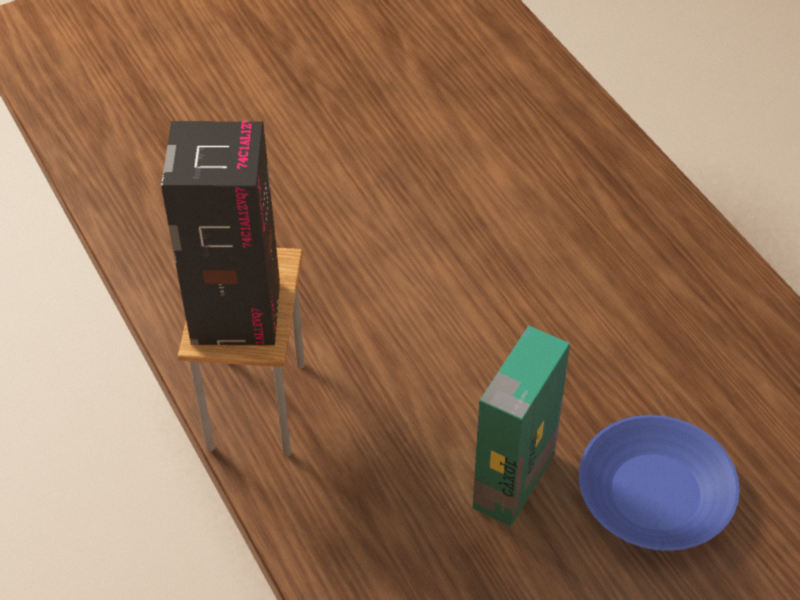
Estimate the extra distance from the camera to the point at <752, 138> compared with the plate at <659, 482>. (in m) Roughly is fine.
Answer:
It's 1.2 meters deeper.
Not the pixel distance, the real one: how far is the plate at <659, 482> from the box at <519, 424>? (in m) Roughly is fine.
Answer:
Roughly 0.2 meters in a straight line.
Check which of the point at <124, 310> and the point at <278, 298> is farther from the camera.
Answer:
The point at <124, 310> is deeper.
How far back from the lens is the box at <519, 424>? (in m) Roughly is fine.
Answer:
The camera is 1.2 meters from the box at <519, 424>.
